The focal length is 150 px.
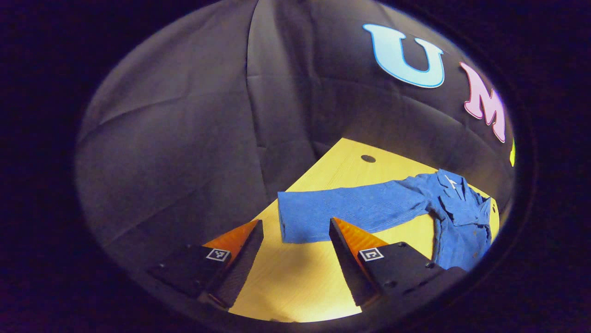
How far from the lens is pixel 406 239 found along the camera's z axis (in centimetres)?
18.6

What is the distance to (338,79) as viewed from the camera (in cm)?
39.0

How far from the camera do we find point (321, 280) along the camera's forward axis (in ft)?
0.468

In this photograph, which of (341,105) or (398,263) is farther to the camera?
(341,105)

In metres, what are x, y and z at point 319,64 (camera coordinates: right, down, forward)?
(0.080, -0.403, 0.374)

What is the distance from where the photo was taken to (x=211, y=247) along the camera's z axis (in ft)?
0.252

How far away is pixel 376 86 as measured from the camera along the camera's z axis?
0.342 metres

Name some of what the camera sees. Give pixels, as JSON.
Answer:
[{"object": "black cloth wall", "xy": [194, 138]}, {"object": "blue long-sleeved shirt", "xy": [443, 212]}, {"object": "yellow wooden table", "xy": [295, 277]}]

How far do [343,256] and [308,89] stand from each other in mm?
541

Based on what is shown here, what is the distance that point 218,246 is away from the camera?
7.9 centimetres

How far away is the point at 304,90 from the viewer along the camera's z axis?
17.99 inches

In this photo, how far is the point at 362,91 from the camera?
379 mm

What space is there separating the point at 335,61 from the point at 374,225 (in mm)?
528

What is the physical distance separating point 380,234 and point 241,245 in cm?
23.5

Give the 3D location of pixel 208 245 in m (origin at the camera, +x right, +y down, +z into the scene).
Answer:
(-0.062, 0.062, 0.079)
